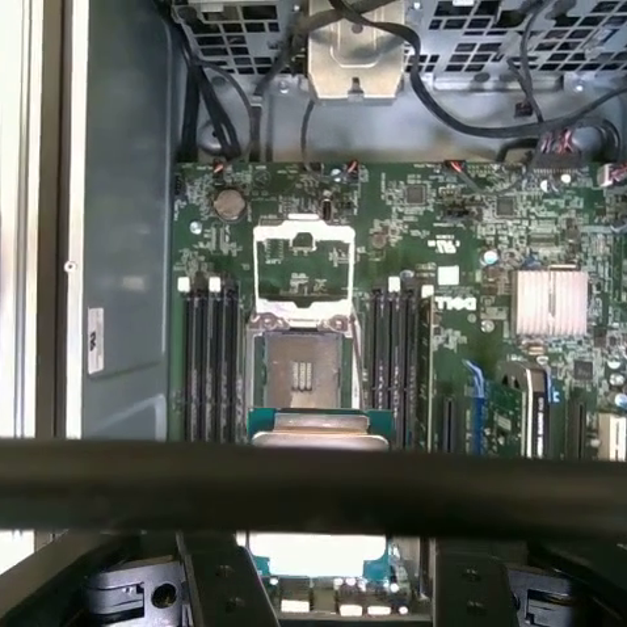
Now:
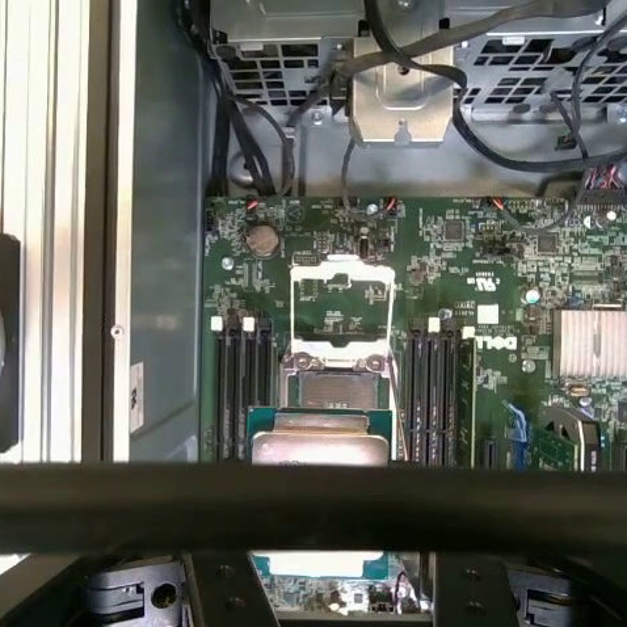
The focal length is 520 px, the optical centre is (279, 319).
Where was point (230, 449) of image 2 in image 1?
[197, 408]
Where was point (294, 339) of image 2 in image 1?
[259, 298]
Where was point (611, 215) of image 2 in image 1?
[566, 178]
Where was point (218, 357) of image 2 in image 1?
[186, 319]
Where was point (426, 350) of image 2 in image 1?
[388, 311]
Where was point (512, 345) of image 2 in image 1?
[471, 306]
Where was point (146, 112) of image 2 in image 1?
[102, 61]
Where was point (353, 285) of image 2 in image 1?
[318, 247]
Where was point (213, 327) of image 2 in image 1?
[180, 288]
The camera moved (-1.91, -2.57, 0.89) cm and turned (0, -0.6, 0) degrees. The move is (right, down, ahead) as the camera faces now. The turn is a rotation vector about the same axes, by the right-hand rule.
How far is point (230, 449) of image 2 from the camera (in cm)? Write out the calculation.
In image 1: (197, 408)
Lens distortion: small
With the camera's turn undone = (197, 408) rotated by (0, 0.6, 0) degrees = (203, 408)
Parallax in y = 408 − 449 = -41 px
Pixels from centre = 408 − 319 = 89 px
Depth = (focal length × move down − pixels from centre × move ahead) ÷ parallax = (520 × (-2.57) − 89 × 0.89) ÷ (-41) = (-1336.4 − 79.21) ÷ (-41) = -1415.61 ÷ (-41) = 34.5 cm
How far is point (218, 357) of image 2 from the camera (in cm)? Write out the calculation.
In image 1: (186, 319)
Lens distortion: small
With the camera's turn undone = (186, 319) rotated by (0, 0.6, 0) degrees = (192, 319)
Parallax in y = 319 − 357 = -38 px
Pixels from centre = 319 − 319 = 0 px
Depth = (focal length × move down − pixels from centre × move ahead) ÷ parallax = (520 × (-2.57) − 0 × 0.89) ÷ (-38) = (-1336.4 − 0) ÷ (-38) = -1336.4 ÷ (-38) = 35.2 cm
